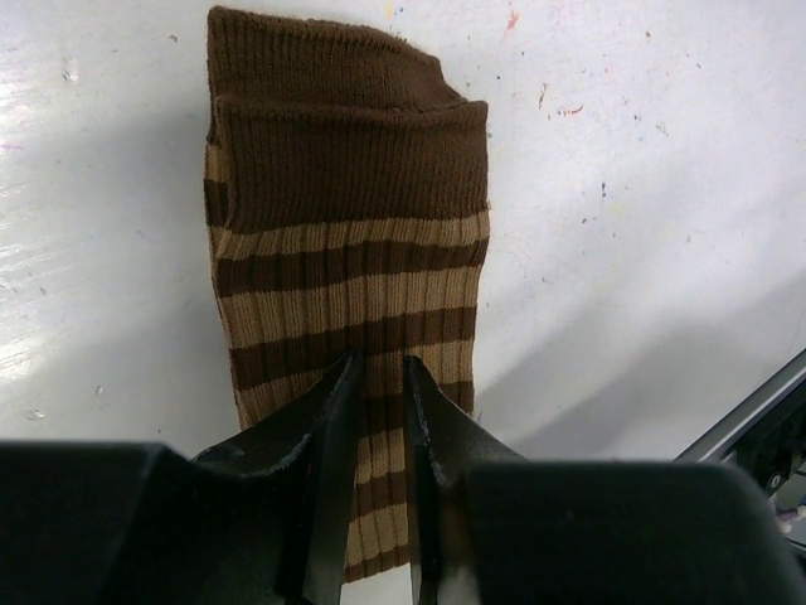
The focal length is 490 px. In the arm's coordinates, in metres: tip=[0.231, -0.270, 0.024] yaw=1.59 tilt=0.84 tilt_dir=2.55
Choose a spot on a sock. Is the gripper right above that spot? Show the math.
Sock: pixel (345, 164)
Going straight down, the gripper lands at: (381, 364)
Offset right in the picture ≈ -0.015 m
Offset up in the picture ≈ 0.057 m
Picture right, in the arm's axes = (cos(yaw), sin(yaw)) = (cos(1.59), sin(1.59)) = (-0.019, 1.000)
Picture up, in the arm's axes = (-sin(yaw), cos(yaw)) = (-1.000, -0.019)
Move = offset right × picture right + offset up × picture up = -0.015 × (-0.019, 1.000) + 0.057 × (-1.000, -0.019) = (-0.057, -0.016) m
Goal = tip + move = (0.231, -0.270) + (-0.057, -0.016) = (0.174, -0.286) m
Length of the move = √((-0.057)² + (-0.016)²) = 0.059 m
Lined up (within 0.02 m)? 0.059 ≥ 0.02, so no
